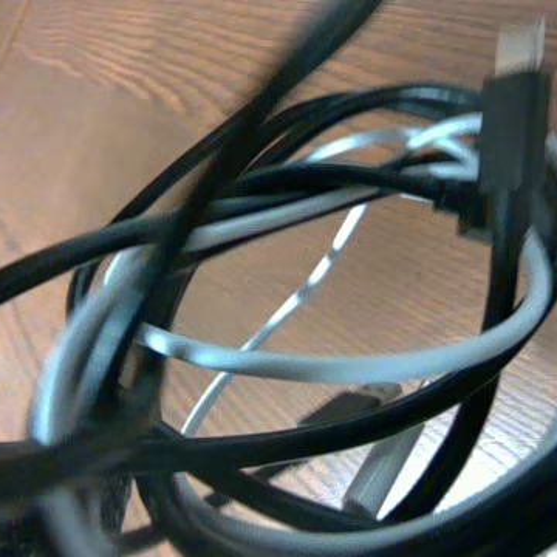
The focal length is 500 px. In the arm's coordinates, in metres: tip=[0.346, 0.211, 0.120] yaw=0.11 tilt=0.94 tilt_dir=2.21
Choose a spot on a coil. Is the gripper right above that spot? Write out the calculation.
Coil: pixel (362, 310)
Going straight down, the gripper lands at: (531, 459)
Error right in the image ≈ -0.074 m
Error up in the image ≈ 0.071 m
Image right, in the arm's axes = (cos(yaw), sin(yaw)) = (cos(0.11), sin(0.11)) = (0.994, 0.110)
Image up, in the arm's axes = (-sin(yaw), cos(yaw)) = (-0.110, 0.994)
Move = error right × image right + error up × image up = -0.074 × (0.994, 0.110) + 0.071 × (-0.110, 0.994) = (-0.081, 0.062) m
Target = tip + move = (0.346, 0.211) + (-0.081, 0.062) = (0.265, 0.273) m
Length of the move = √((-0.081)² + 0.062²) = 0.102 m
Lined up (within 0.02 m)? 0.102 ≥ 0.02, so no
